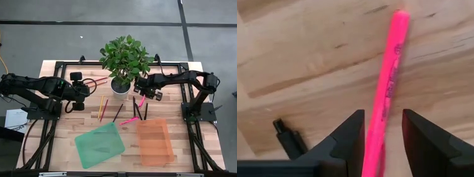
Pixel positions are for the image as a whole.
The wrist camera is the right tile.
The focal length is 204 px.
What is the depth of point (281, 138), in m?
0.142
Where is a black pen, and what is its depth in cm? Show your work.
Position in the image: (289, 139)
Endpoints: (280, 142), (298, 132)
Size in the image = √((298 - 280)² + (142 - 132)²) = 21 px
Real size ≈ 1.4 cm
Depth = focal length · real size / size in the image = 204 · 1.4 / 21 = 13.6 cm
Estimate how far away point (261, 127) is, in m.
0.149
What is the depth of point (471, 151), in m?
0.063
